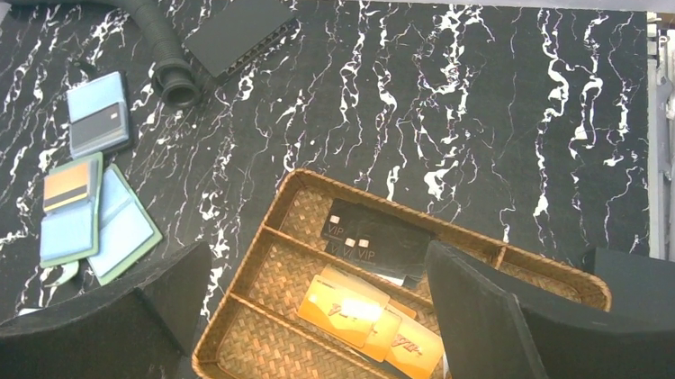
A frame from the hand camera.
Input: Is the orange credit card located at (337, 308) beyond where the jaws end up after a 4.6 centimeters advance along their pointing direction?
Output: yes
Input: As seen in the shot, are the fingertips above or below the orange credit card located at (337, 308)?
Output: The fingertips appear above the orange credit card located at (337, 308) in the shot.
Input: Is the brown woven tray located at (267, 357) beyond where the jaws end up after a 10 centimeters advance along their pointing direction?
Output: no
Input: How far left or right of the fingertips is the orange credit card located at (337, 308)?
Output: 0.026 meters to the right or so.
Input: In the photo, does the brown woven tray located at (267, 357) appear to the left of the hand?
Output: yes
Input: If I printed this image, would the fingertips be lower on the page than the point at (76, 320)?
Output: No.
